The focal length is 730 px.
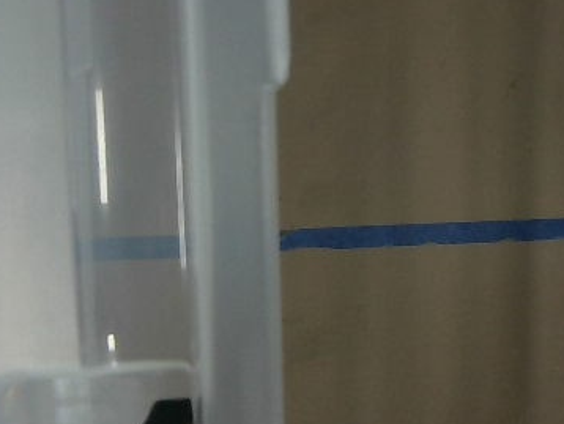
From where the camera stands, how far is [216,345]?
0.562ft

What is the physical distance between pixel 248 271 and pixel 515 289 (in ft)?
0.669

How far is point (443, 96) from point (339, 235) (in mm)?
76

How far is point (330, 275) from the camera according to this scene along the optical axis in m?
0.330

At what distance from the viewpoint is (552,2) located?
11.88 inches

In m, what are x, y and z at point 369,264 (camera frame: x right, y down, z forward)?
(0.039, 0.023, 0.329)

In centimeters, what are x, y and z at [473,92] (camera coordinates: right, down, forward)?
(8.3, -5.2, 31.1)

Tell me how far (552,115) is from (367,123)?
0.272 feet

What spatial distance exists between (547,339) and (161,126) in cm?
20.0

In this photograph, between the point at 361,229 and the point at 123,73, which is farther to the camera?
the point at 361,229

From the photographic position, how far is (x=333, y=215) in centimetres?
32.3

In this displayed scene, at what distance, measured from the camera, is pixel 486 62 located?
308 mm

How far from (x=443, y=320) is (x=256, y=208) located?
19.1 cm

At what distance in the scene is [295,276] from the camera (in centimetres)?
33.0

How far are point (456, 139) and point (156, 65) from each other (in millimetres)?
131

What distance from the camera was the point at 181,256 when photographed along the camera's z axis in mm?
321

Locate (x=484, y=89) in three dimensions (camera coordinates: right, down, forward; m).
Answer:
(0.088, -0.053, 0.311)

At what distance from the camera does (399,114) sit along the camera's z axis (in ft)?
1.027

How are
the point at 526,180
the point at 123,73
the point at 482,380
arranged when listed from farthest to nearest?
the point at 482,380 > the point at 526,180 > the point at 123,73

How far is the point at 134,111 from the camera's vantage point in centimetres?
30.4

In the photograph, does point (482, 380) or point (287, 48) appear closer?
point (287, 48)

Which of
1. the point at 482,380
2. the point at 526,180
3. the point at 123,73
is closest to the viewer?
the point at 123,73

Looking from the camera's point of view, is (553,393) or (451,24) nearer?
(451,24)
